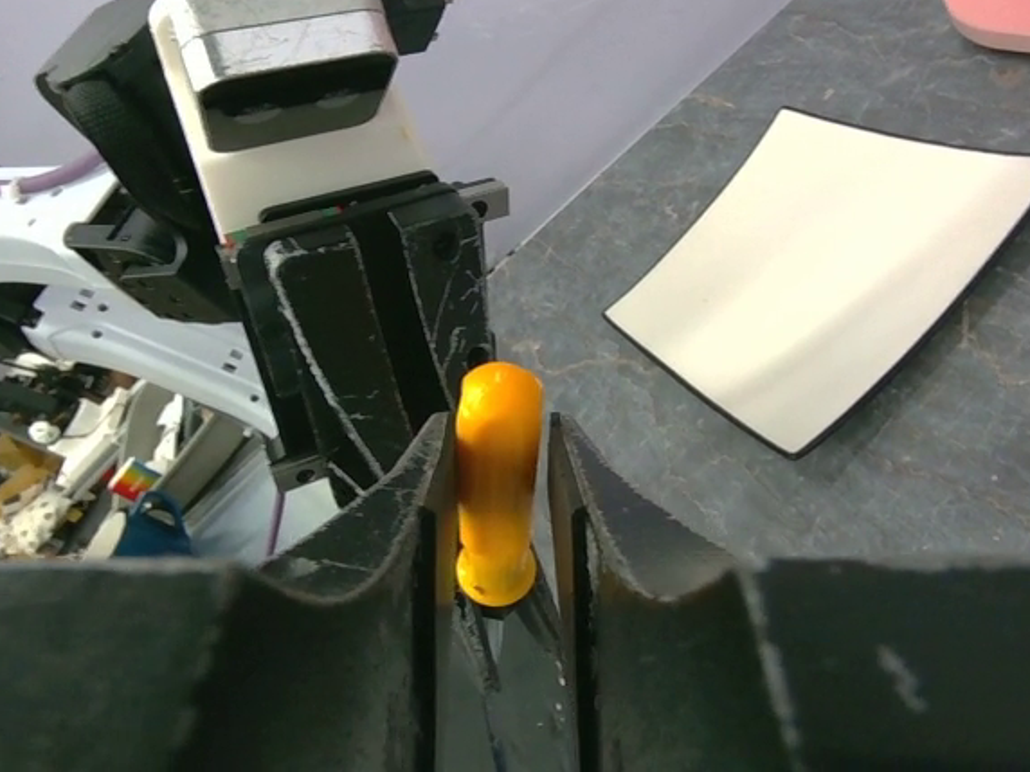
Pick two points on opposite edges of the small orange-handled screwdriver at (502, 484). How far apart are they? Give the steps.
Physical span: about 1.5 cm
Edge pixels: (459, 483), (534, 486)
Span in pixels = sqrt((534 - 459)^2 + (486 - 483)^2) = 75 px
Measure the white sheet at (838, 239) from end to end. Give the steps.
Physical span: about 20.9 cm
Edge pixels: (703, 395), (923, 142)
Span in pixels = sqrt((923 - 703)^2 + (395 - 142)^2) = 335 px
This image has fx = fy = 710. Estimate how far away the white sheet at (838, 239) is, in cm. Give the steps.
Depth = focal length * physical span / span in pixels = 710 * 20.9 / 335 = 44.3 cm
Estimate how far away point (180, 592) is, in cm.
3.3
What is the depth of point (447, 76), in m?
0.69
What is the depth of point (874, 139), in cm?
46.3
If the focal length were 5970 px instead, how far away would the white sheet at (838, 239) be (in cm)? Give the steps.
Depth = focal length * physical span / span in pixels = 5970 * 20.9 / 335 = 372.5 cm
